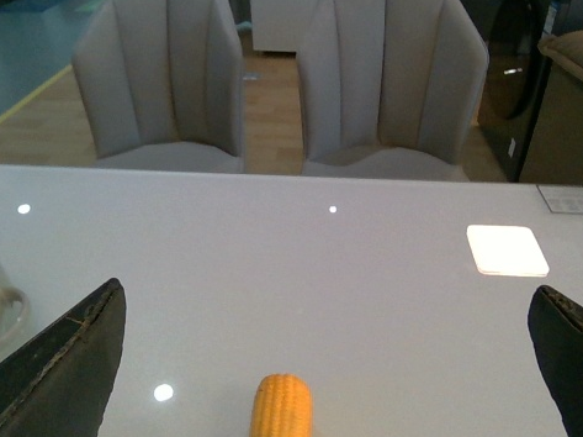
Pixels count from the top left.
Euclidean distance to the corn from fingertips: 321 millimeters
